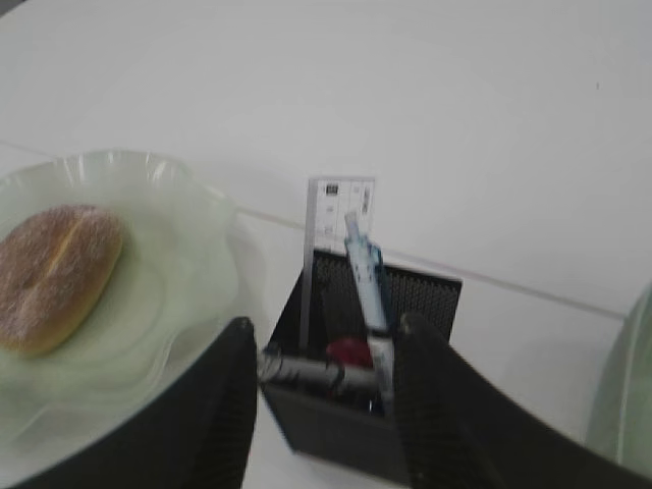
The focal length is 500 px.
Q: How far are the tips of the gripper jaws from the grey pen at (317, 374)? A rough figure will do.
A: approximately 9 cm
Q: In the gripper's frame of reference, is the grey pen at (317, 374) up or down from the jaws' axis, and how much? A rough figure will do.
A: 7 cm down
